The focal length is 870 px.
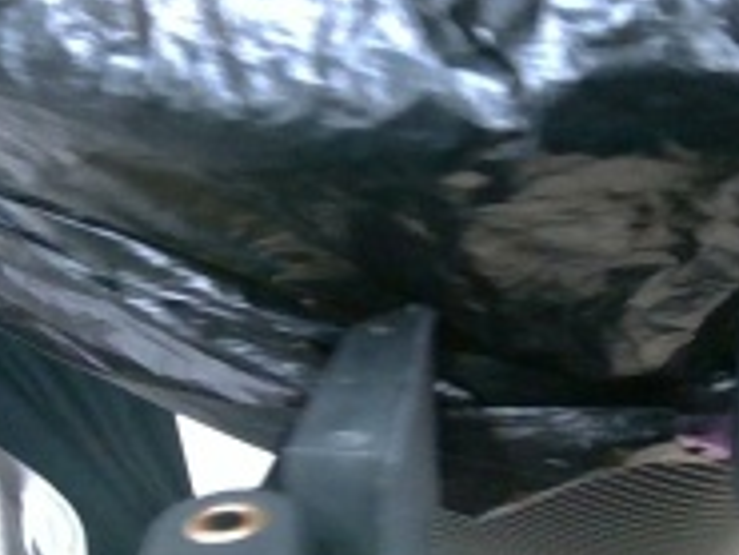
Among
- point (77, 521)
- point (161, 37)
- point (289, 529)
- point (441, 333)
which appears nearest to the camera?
point (289, 529)

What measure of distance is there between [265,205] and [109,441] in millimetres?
380

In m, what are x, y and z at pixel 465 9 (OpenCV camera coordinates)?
(0.009, -0.026, 0.085)

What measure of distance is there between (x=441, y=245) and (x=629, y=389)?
39 millimetres

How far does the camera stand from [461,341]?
11.5 centimetres

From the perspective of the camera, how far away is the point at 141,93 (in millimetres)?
92

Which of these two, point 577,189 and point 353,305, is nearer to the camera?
point 577,189

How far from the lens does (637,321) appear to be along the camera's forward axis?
0.329ft

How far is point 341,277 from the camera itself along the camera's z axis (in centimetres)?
10.6

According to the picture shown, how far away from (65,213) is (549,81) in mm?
64

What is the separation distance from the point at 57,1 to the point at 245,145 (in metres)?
0.025

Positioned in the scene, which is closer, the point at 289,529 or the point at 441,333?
the point at 289,529

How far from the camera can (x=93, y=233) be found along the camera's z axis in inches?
4.51

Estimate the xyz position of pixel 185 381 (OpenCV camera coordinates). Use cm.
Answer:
(-2.5, 1.5, 12.7)

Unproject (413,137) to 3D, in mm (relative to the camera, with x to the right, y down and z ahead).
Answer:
(4, -13, 85)

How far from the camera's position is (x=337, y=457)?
0.076 meters

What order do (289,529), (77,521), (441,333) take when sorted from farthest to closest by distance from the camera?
(77,521) > (441,333) > (289,529)

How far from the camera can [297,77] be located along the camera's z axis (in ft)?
0.289

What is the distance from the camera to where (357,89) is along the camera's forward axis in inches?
3.39

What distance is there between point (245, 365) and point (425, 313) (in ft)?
0.088

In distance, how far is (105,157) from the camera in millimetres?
98

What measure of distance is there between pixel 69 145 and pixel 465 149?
43 mm
